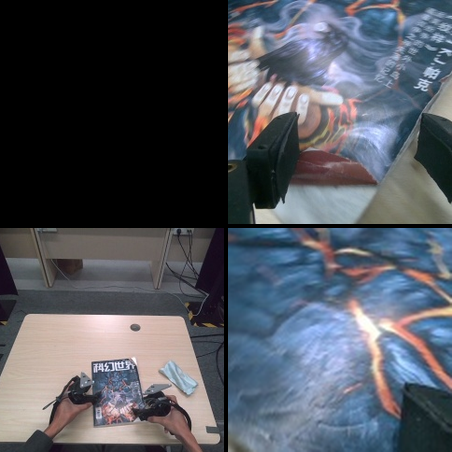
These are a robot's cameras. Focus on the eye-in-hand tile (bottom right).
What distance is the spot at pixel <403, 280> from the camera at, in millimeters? It's about 141 millimeters away.
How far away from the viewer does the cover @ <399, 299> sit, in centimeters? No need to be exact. That's 14 centimeters.
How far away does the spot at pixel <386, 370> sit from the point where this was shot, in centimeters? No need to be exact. That's 12 centimeters.
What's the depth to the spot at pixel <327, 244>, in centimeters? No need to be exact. 15 centimeters.
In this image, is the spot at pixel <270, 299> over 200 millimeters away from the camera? No
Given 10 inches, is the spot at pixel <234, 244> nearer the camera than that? Yes
